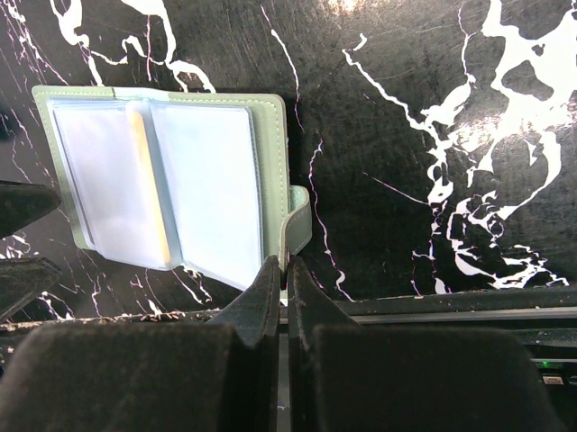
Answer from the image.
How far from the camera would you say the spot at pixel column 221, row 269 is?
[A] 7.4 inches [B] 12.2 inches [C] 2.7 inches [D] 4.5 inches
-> A
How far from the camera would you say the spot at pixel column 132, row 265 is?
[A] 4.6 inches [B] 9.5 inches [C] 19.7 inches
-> B
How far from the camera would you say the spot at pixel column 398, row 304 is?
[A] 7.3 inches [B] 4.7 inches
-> A
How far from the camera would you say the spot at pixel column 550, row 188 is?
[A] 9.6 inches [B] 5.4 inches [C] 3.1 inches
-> B
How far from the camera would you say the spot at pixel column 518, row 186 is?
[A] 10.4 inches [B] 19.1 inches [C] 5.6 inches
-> C
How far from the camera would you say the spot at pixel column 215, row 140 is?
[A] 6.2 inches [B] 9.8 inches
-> A
